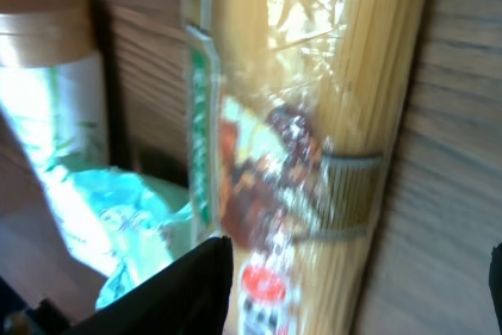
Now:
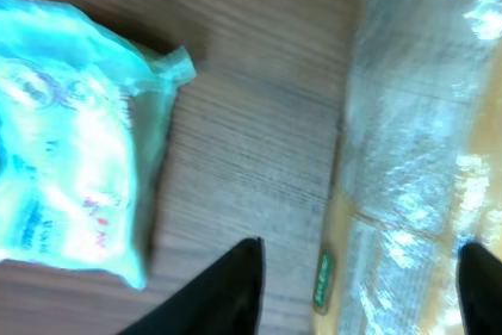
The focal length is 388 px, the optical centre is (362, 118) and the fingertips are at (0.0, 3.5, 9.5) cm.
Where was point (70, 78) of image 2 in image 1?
[134, 213]
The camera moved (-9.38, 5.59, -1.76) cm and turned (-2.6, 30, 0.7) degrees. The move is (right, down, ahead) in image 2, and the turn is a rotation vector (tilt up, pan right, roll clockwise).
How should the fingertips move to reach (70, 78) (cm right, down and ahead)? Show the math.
Match in image 1: (134, 213)
Lens distortion: small
With the camera's turn undone = (134, 213) rotated by (2.6, -30, -0.7) degrees = (-310, 263)
Parallax in x = -310 - 70 = -380 px
Pixels from centre = -310 - 362 = -672 px
Depth = (focal length · move right - pixels from centre · move ahead) / parallax = (388 · (-9.38) - (-672) · (-1.76)) / (-380) = (-3639.44 - 1182.72) / (-380) = -4822.16 / (-380) = 12.7 cm
Right of the camera = (x - centre x) · depth / focal length = (70 - 362) · 12.7 / 388 = -9.6 cm
Down from the camera = (y - centre y) · depth / focal length = (78 - 118) · 12.7 / 388 = -1.3 cm
From the fingertips = (right, down, depth) - fingertips = (-9.6, -1.3, 12.7) - (0.0, 3.5, 9.5) = (-9.6, -4.8, 3.2) cm
Would closing now pinch that exact spot? no
